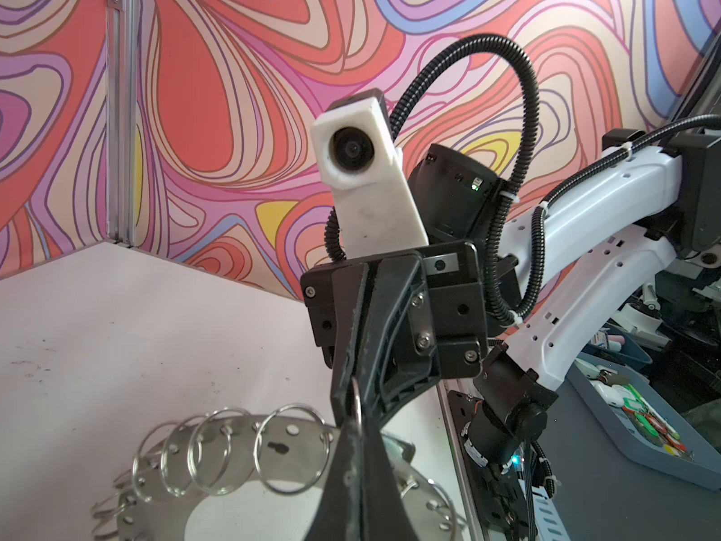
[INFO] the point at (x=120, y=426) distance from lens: 33 centimeters
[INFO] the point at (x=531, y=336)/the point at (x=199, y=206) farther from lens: the point at (x=199, y=206)
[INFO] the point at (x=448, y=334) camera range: 17 centimeters
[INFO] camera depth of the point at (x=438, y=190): 24 centimeters
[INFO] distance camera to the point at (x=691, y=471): 51 centimeters
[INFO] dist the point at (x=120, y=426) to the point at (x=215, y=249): 44 centimeters
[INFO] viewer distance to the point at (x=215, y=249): 70 centimeters
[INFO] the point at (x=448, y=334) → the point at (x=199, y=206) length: 67 centimeters
